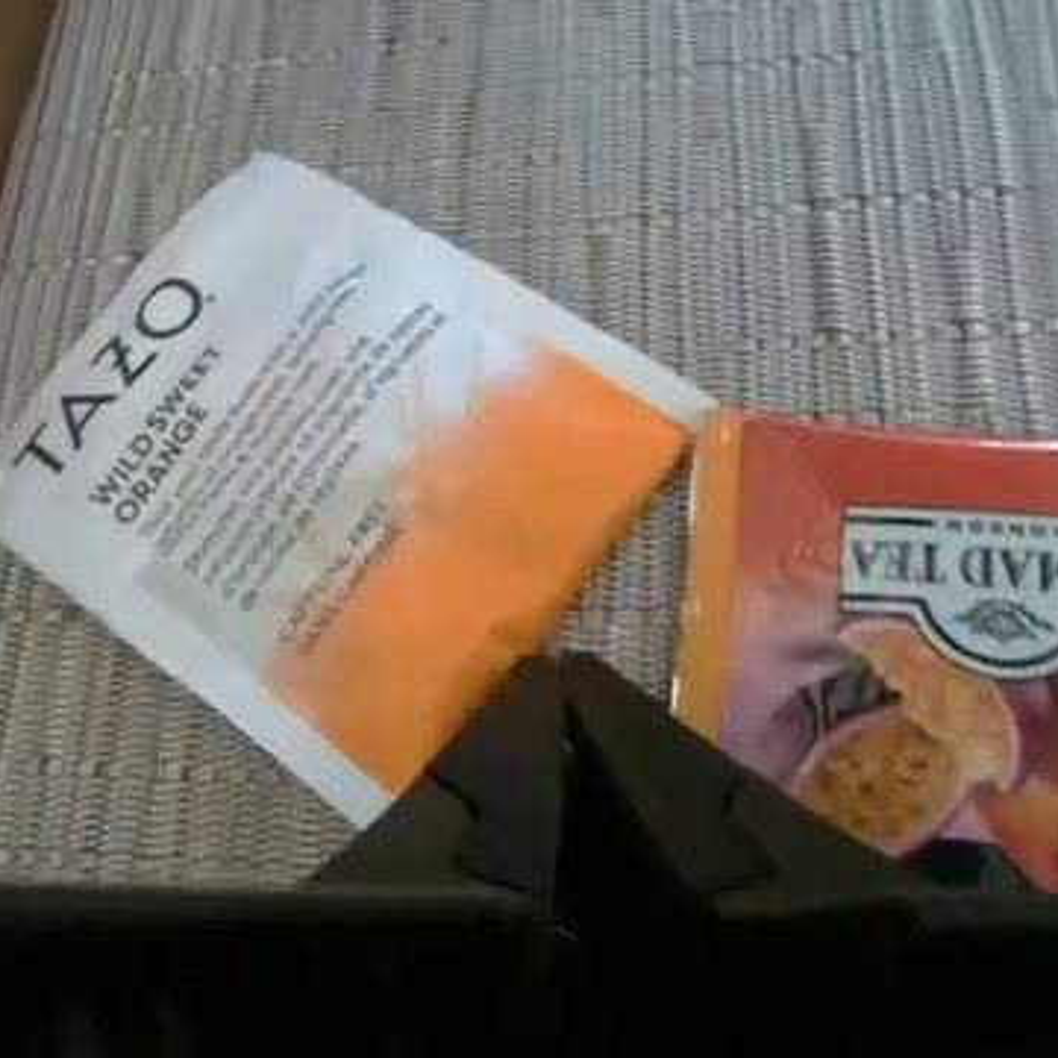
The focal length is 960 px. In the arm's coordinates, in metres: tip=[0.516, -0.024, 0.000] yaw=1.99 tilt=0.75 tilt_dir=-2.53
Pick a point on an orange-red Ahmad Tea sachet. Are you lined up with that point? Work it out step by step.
Orange-red Ahmad Tea sachet: pixel (1021, 630)
Spot straight below the gripper: (557, 704)
Error right in the picture ≈ 0.051 m
Error up in the picture ≈ 0.006 m
Picture right, in the arm's axes = (cos(yaw), sin(yaw)) = (cos(1.99), sin(1.99)) = (-0.407, 0.913)
Picture up, in the arm's axes = (-sin(yaw), cos(yaw)) = (-0.913, -0.407)
Move = error right × picture right + error up × picture up = 0.051 × (-0.407, 0.913) + 0.006 × (-0.913, -0.407) = (-0.026, 0.044) m
Target = tip + move = (0.516, -0.024) + (-0.026, 0.044) = (0.490, 0.020) m
Distance to move = √((-0.026)² + 0.044²) = 0.051 m
Lined up (within 0.02 m)? 0.051 ≥ 0.02, so no
